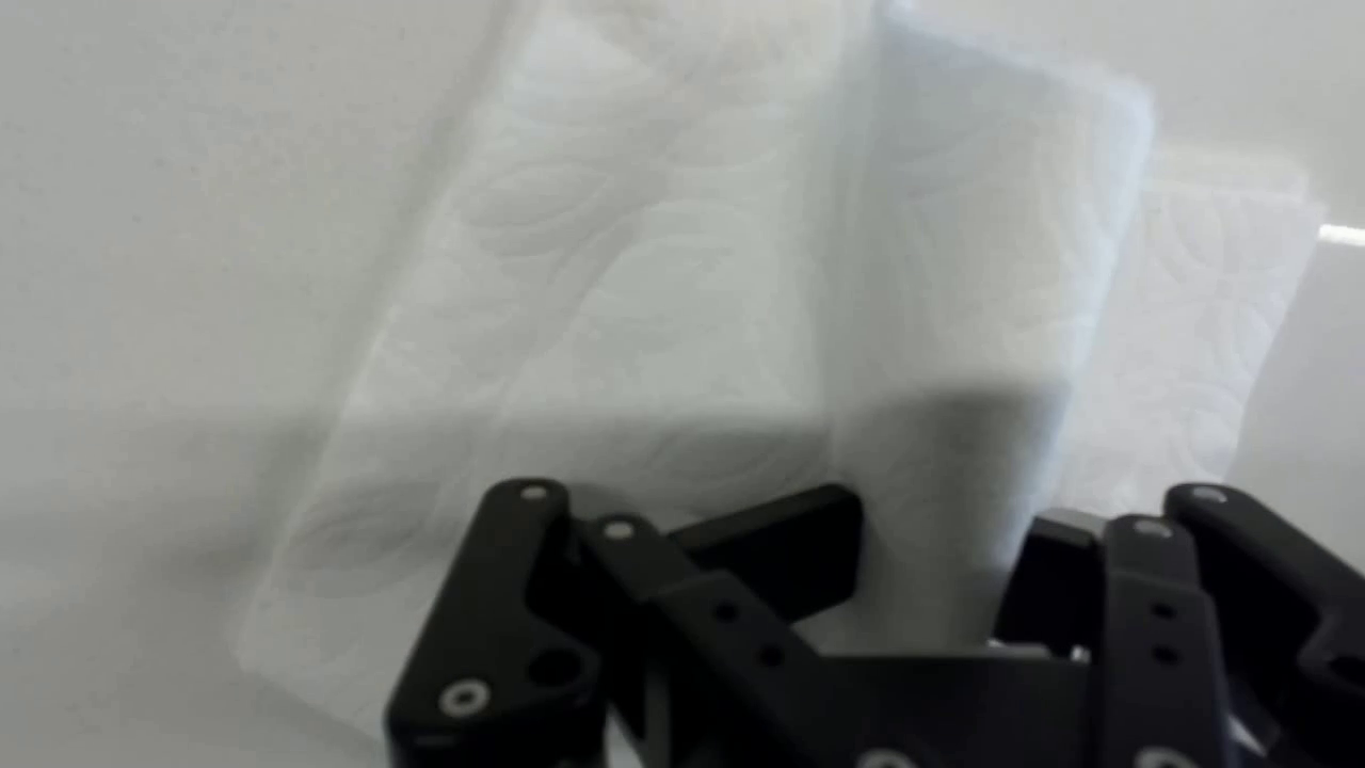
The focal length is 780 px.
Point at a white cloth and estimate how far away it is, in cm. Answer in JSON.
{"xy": [755, 289], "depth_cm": 15.2}
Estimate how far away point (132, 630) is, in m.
0.160
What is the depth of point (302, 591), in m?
0.161
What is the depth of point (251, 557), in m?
0.158
